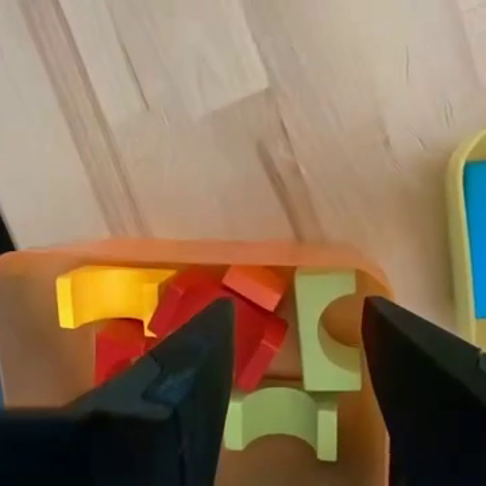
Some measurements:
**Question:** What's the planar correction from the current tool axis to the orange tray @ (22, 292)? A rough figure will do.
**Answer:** left: 13 centimetres, down: 5 centimetres

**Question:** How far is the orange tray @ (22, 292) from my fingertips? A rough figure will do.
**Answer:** 17 centimetres

